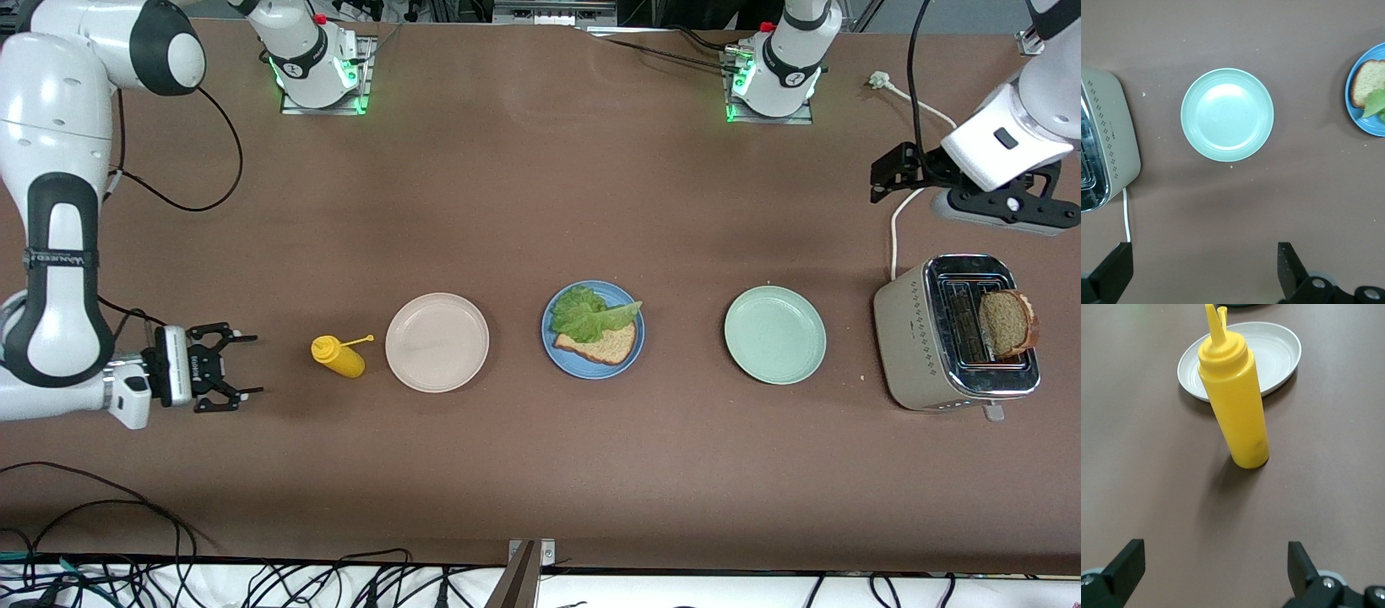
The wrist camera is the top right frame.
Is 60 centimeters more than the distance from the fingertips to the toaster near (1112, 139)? Yes.
